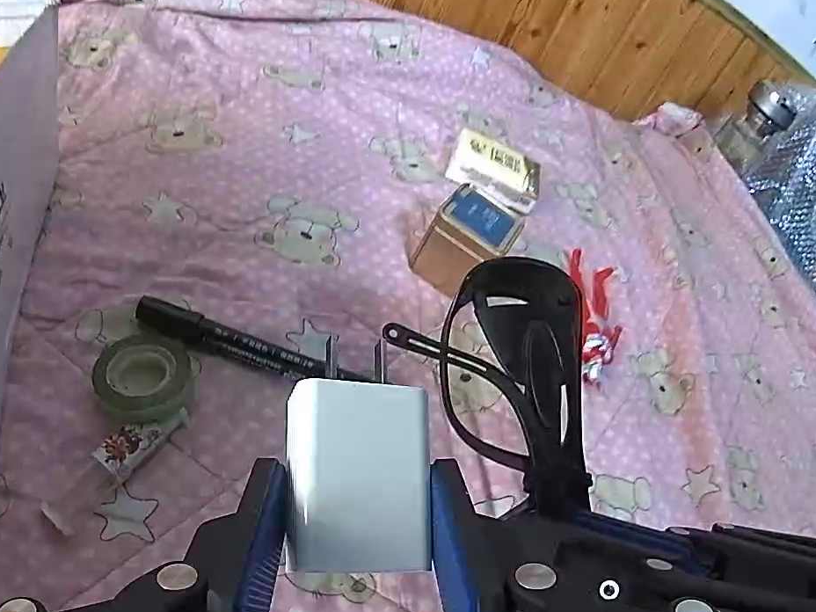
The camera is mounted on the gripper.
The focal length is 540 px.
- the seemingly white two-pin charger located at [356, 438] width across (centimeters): 2.9
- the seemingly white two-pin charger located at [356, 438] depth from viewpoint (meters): 0.113
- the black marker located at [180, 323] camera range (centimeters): 25.9
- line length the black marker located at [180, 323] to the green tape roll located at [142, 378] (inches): 1.4
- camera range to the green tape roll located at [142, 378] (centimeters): 23.9
